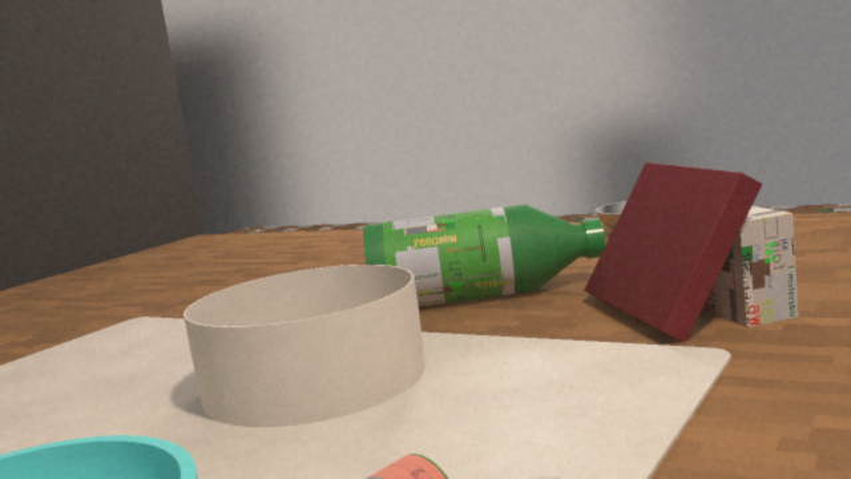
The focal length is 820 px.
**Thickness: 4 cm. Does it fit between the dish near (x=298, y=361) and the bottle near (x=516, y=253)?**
yep

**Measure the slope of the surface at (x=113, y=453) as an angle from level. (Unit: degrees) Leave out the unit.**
88

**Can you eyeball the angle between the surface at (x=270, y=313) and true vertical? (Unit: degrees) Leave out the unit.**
1

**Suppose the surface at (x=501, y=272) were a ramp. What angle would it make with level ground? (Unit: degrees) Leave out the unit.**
74

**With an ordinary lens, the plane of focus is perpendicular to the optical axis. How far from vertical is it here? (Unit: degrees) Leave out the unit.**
10

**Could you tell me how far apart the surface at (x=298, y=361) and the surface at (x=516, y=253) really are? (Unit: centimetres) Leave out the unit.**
24

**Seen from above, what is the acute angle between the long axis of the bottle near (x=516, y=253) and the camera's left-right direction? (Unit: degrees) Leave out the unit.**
1

